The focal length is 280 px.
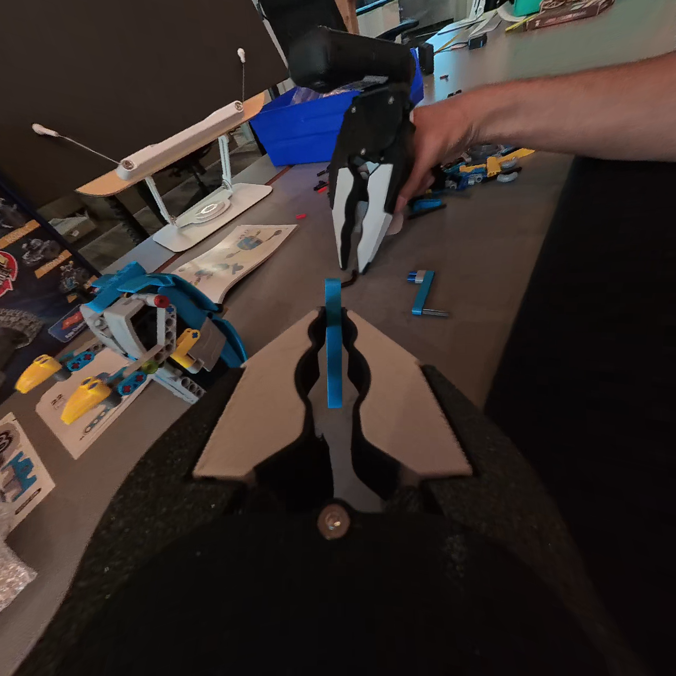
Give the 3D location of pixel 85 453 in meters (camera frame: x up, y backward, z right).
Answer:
(-0.104, -0.255, -0.227)

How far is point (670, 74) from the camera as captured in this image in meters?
0.23

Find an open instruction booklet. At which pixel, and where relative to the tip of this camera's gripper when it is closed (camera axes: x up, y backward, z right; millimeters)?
[234,256], offset (103, -255, -149)

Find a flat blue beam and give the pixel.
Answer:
(333, 351)

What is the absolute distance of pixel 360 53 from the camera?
212 mm

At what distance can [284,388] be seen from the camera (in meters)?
0.09

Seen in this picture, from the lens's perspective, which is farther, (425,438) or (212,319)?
(212,319)

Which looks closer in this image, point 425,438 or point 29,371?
point 425,438

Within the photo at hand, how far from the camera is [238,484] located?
6.2 cm

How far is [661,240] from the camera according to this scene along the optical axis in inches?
7.89

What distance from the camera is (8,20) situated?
0.32 metres

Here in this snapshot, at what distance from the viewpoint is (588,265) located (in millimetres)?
206

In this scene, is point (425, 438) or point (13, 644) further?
point (13, 644)

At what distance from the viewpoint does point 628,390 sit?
5.81 inches

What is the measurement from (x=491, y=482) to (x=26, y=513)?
1.147ft

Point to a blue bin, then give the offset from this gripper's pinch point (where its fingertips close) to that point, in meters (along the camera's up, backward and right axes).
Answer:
[303,135], offset (0.379, -0.398, -0.067)

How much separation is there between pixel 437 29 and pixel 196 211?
6803 mm

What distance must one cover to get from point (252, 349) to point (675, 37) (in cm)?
85.8

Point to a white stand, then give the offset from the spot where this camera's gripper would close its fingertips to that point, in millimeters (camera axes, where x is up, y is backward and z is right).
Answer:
[212,212], offset (224, -386, -239)

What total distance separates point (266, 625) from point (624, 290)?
25.5 cm

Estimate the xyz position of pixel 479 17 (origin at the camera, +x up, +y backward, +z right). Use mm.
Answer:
(1325, -1173, 584)
